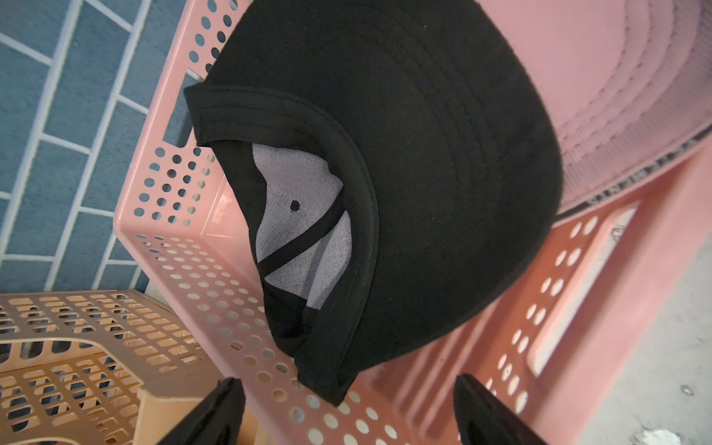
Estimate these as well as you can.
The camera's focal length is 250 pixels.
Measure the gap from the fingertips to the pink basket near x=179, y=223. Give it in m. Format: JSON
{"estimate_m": 0.262}
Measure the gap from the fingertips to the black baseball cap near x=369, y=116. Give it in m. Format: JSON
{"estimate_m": 0.109}
